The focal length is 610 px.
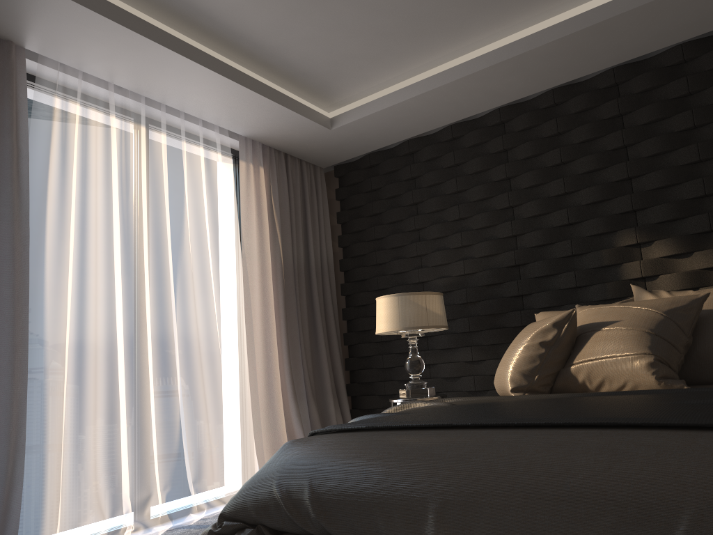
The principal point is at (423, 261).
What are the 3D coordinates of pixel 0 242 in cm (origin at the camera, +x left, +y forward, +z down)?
(193, 279, -8)

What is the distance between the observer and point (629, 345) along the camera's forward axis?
2.51 metres

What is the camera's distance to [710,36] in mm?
3437

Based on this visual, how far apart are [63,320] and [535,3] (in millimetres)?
2938

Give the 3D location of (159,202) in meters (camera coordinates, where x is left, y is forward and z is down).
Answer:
(1.58, 3.66, -0.35)

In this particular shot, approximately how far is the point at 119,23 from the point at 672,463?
9.77ft

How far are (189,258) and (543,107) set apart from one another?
2454mm

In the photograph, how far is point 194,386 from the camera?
3.70m

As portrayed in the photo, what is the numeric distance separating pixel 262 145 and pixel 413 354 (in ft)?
6.59

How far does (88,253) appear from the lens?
3.20 m

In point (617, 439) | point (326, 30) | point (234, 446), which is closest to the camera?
point (617, 439)

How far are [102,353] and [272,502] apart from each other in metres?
1.72

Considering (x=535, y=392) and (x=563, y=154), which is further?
(x=563, y=154)

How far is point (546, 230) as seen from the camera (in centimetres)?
391

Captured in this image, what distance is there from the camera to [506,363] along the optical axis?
110 inches

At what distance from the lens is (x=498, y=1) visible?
3283 mm

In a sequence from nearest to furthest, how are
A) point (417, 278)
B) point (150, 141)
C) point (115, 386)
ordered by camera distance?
point (115, 386) → point (150, 141) → point (417, 278)

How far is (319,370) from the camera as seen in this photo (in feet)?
15.2

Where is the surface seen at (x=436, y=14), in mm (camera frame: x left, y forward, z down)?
(-69, 3361, -1351)

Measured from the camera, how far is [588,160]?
12.4 feet

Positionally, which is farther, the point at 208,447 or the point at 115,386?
the point at 208,447

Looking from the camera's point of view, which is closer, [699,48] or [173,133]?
[699,48]

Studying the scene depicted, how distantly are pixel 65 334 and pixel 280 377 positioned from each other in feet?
5.17
